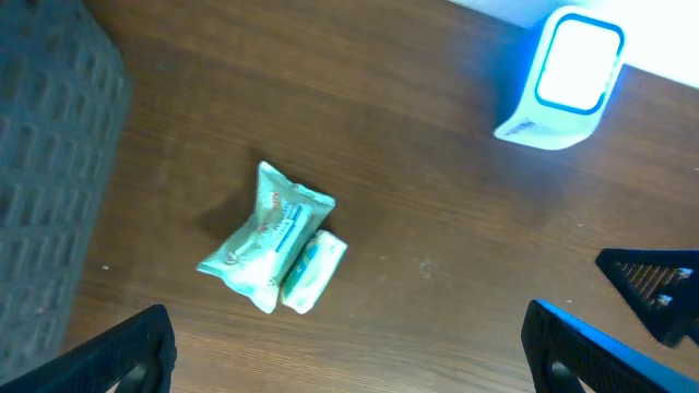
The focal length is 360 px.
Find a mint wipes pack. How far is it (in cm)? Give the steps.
Pixel: (251, 262)
Edges: (234, 289), (298, 185)
Size in pixels = √((298 − 234)² + (289 − 185)²) = 122 px
True size ≈ 11.5 cm
Depth = focal length × true size ÷ size in pixels = 360 × 11.5 ÷ 122 = 33.9 cm
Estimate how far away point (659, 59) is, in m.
0.42
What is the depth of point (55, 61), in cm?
22.7
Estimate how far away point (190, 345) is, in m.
0.35
